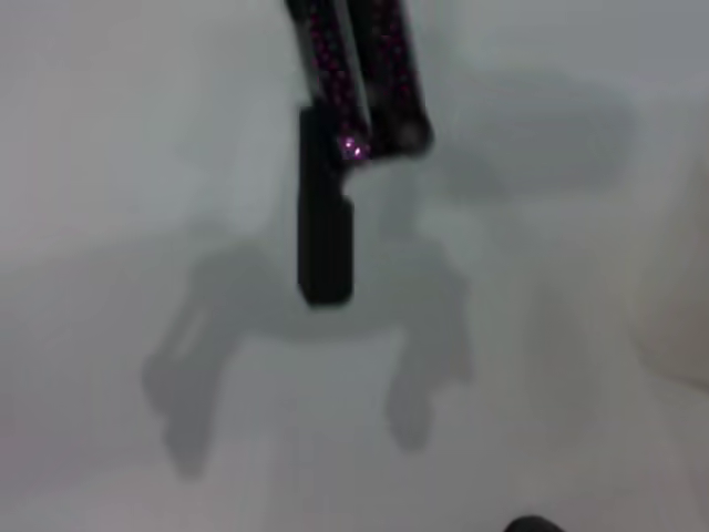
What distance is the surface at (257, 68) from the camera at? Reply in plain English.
The surface at (257, 68) has a depth from the camera of 28.8 cm.
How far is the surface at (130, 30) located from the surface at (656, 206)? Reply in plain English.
From the surface at (130, 30) to the surface at (656, 206) it is 23.2 cm.
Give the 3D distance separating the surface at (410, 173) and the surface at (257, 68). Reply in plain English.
Between the surface at (410, 173) and the surface at (257, 68), the distance is 8.1 cm.
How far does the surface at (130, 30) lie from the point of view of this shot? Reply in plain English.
Relative to the camera, the surface at (130, 30) sits at a depth of 29.1 cm.
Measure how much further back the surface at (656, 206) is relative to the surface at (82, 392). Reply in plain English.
Relative to the camera, the surface at (656, 206) is deeper than the surface at (82, 392) by 4.7 cm.
